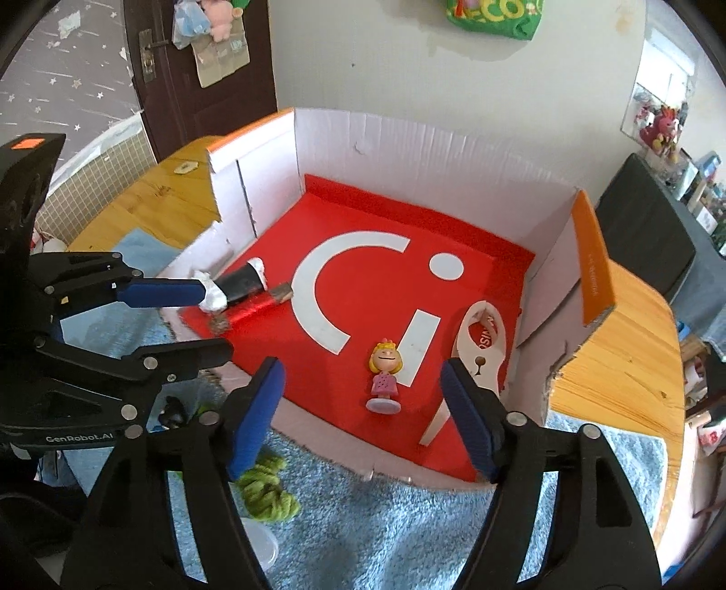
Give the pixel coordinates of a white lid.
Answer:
[259, 545]

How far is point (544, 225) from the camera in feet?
0.682

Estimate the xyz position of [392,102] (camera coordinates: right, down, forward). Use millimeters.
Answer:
(151, -883, 1104)

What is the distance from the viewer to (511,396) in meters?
0.170

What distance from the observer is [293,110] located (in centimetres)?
23.3

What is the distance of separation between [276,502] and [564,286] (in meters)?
0.231

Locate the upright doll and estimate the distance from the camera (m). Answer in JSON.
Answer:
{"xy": [385, 377], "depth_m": 0.171}

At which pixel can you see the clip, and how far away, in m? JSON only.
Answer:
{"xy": [481, 345], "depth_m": 0.185}

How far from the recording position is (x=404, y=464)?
0.147 metres

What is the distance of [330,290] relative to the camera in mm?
235

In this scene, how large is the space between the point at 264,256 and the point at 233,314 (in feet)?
0.255

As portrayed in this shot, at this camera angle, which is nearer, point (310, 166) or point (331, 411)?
point (331, 411)

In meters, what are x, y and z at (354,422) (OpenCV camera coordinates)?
(-0.004, 0.085, 0.167)

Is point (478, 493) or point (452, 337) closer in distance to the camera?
point (478, 493)

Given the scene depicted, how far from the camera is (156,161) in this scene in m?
0.868

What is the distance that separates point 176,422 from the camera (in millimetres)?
150

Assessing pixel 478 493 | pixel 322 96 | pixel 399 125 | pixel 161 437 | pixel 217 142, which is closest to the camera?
pixel 161 437

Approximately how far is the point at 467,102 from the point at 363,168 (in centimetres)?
103.8

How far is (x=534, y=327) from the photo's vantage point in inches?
7.36

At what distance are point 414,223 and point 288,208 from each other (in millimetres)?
139
